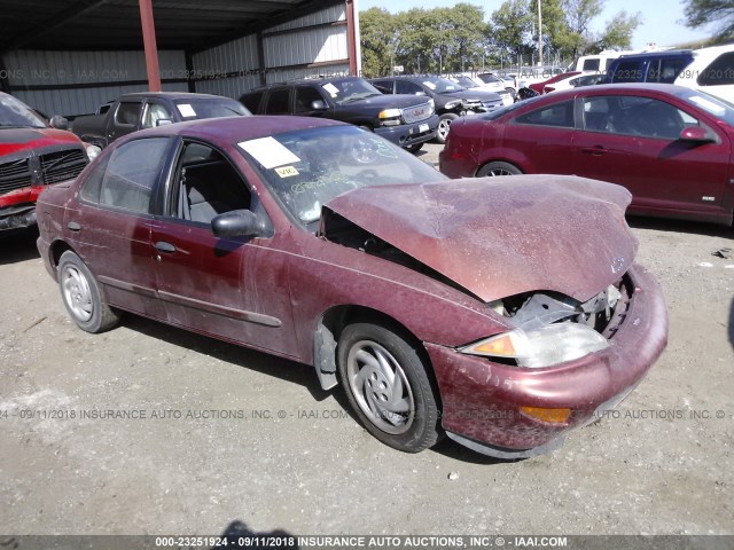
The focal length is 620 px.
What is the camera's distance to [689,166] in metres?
5.83

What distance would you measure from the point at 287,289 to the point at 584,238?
1.51 m

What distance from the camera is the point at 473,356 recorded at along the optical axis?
104 inches

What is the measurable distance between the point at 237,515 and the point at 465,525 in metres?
0.99

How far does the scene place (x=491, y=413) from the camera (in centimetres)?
262

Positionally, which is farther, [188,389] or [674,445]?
[188,389]

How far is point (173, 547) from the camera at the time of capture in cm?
260

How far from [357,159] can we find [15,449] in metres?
2.56

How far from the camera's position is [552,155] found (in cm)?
669

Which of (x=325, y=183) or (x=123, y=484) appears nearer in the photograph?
(x=123, y=484)

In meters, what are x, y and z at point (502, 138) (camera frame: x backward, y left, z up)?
(-7.05, -1.53, 1.55)

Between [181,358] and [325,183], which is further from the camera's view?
[181,358]

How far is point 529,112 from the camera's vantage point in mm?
6988

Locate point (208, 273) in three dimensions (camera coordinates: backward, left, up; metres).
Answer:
(-3.65, 0.93, 0.01)

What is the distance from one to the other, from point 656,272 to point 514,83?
71.9 ft

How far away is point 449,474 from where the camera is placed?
293 centimetres

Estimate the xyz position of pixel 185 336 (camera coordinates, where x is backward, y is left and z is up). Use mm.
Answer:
(-4715, 1372, -463)

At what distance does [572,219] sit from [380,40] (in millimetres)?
52645

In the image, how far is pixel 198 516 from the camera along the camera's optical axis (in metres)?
2.77

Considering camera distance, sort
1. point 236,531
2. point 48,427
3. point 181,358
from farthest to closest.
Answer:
point 181,358
point 48,427
point 236,531

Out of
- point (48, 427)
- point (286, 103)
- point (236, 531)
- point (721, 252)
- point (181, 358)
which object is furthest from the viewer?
point (286, 103)

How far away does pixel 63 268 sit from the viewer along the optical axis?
4883 mm

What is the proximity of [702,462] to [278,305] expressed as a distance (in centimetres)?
220
